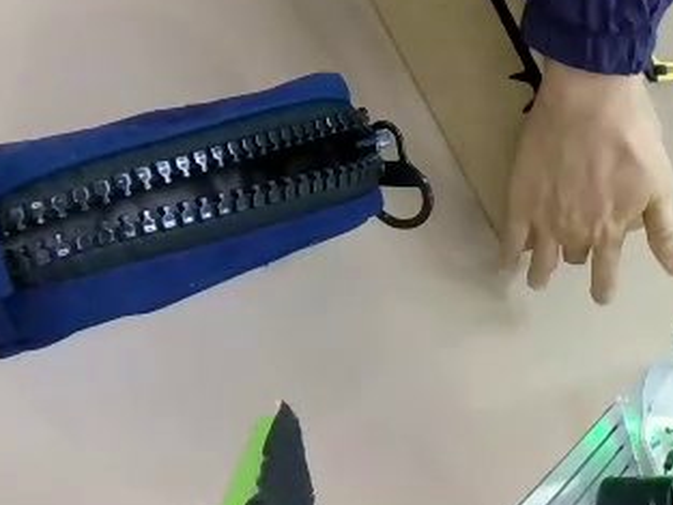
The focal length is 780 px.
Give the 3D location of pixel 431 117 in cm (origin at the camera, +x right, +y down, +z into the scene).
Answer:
(6.7, -9.7, 55.3)

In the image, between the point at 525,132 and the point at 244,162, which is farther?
the point at 525,132

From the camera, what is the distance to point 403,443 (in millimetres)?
481

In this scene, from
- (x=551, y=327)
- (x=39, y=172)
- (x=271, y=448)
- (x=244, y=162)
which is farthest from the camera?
(x=551, y=327)

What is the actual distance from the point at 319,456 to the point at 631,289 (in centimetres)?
42.9

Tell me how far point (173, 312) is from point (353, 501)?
159mm

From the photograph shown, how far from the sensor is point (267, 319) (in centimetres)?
42.6

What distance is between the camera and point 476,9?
0.511m

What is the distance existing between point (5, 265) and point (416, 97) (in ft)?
1.148

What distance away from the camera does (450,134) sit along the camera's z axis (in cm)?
55.9

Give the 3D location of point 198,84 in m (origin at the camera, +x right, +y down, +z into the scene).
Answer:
(-0.077, -0.090, 0.416)

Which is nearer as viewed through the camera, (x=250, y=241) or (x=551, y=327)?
(x=250, y=241)

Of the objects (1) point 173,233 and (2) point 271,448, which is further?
(1) point 173,233

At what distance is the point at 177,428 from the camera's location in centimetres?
37.5

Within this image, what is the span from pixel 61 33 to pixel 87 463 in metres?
0.204

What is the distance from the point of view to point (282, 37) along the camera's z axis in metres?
0.465

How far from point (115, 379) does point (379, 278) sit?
0.193 m

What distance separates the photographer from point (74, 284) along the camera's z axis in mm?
270

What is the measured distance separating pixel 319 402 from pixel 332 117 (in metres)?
0.175

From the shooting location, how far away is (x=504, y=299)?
1.904 ft

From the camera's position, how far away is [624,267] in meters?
0.728

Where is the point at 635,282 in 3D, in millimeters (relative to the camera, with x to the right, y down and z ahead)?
(298, 33, 743)

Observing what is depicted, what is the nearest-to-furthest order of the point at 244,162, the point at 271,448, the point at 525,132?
the point at 271,448 < the point at 244,162 < the point at 525,132
